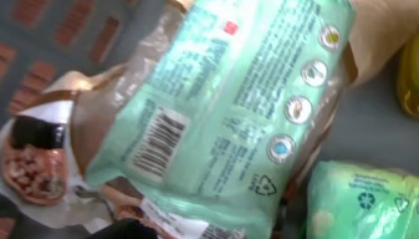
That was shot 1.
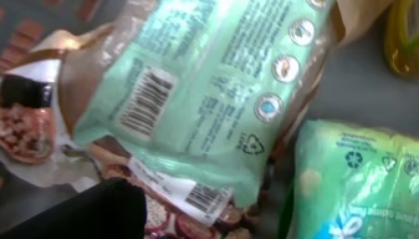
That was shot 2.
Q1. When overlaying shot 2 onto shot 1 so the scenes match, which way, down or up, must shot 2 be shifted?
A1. Down

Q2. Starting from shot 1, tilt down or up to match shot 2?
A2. Down

